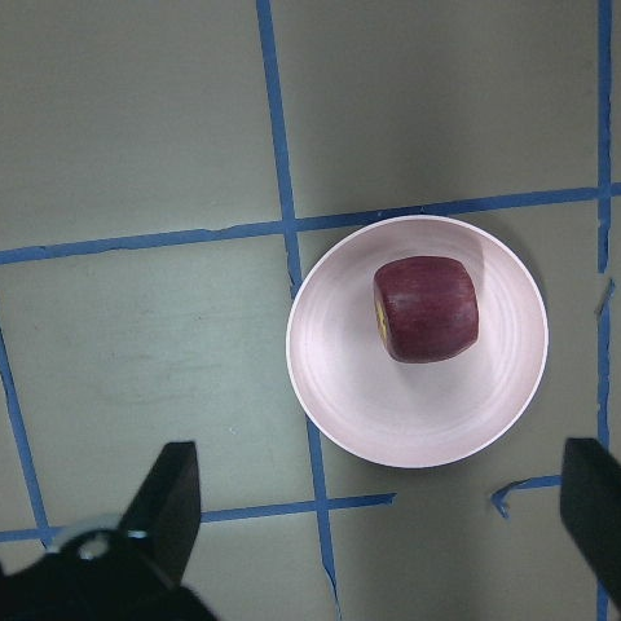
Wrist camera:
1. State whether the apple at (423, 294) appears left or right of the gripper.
right
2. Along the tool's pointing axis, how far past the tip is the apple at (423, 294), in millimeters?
247
